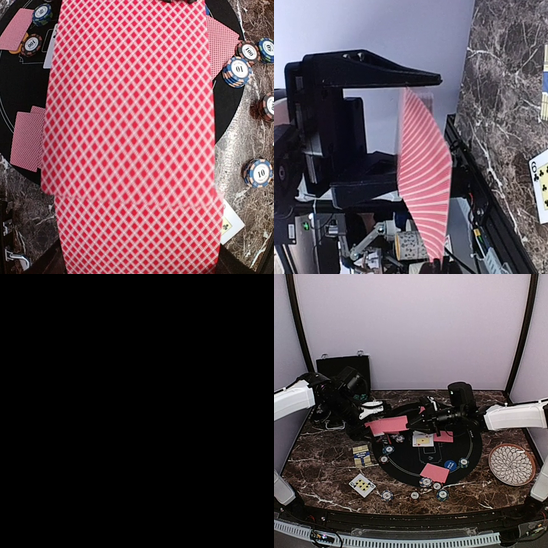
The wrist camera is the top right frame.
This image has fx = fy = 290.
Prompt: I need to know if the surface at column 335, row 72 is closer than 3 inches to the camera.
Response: No.

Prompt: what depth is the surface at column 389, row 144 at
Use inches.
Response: 29.9 inches, roughly.

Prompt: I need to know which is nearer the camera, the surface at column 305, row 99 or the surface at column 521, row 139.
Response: The surface at column 305, row 99, by the look of it.

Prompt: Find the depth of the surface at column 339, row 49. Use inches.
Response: Around 24.2 inches.

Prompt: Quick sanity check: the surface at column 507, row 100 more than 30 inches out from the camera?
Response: No.

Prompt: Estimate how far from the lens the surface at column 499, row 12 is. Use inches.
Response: 17.6 inches, roughly.

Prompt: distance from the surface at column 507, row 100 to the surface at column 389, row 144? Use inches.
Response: Roughly 15.6 inches in a straight line.

